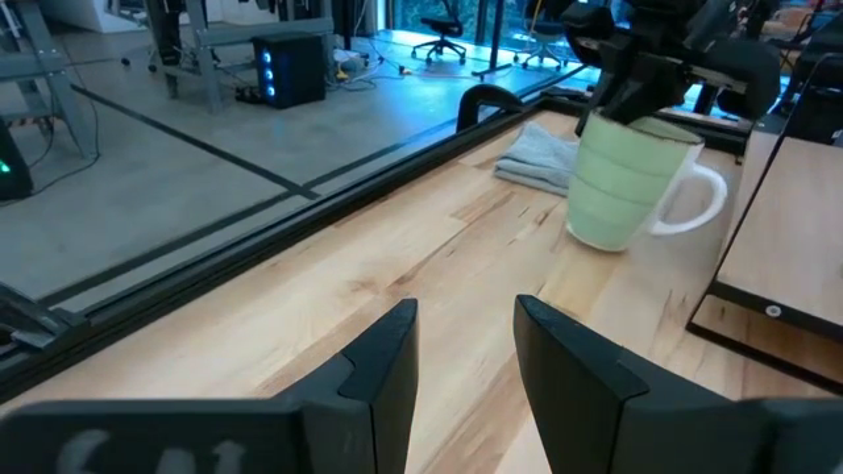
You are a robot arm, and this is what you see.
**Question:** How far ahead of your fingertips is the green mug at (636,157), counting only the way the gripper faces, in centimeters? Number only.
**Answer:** 21.4

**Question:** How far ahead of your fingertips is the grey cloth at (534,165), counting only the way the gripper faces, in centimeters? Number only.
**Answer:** 39.0

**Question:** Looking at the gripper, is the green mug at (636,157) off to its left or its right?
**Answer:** right

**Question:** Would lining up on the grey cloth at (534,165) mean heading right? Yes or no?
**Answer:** Yes.

